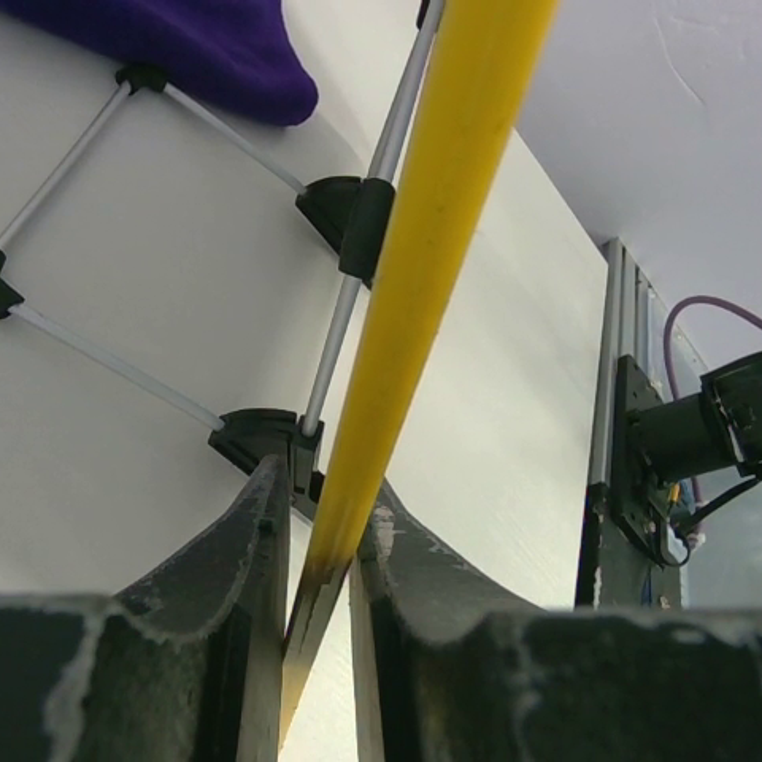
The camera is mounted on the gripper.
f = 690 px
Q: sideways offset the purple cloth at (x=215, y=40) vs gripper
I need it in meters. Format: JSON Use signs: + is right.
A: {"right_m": -0.052}
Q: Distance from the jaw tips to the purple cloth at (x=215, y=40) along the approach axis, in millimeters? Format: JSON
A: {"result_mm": 270}
